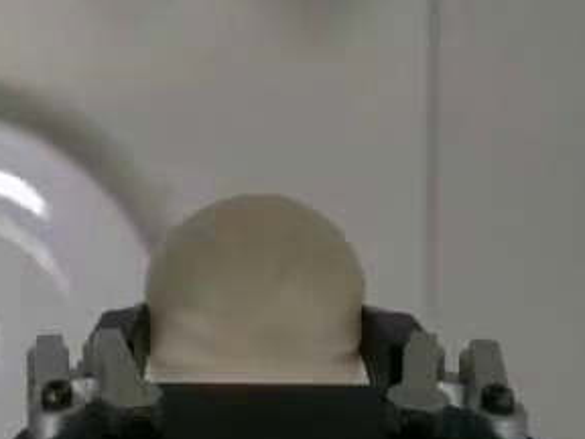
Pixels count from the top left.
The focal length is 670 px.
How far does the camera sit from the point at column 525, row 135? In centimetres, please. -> Around 41.2cm
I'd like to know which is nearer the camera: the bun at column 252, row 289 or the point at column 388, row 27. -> The bun at column 252, row 289
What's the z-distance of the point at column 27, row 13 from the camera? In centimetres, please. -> Around 40.6cm
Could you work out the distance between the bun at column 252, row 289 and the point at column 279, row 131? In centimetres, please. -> Around 25.6cm
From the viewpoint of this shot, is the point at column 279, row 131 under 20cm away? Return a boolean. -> False
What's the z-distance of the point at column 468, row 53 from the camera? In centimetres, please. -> Around 46.2cm
